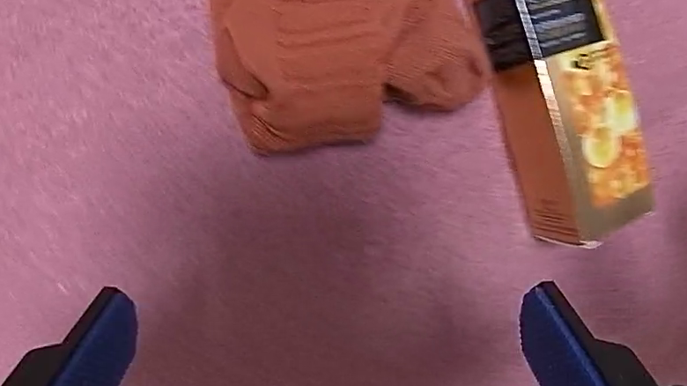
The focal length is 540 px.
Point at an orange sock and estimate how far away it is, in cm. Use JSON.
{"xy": [335, 49], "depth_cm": 15.0}
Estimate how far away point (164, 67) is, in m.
0.168
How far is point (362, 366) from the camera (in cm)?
18.0
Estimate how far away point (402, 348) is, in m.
0.183
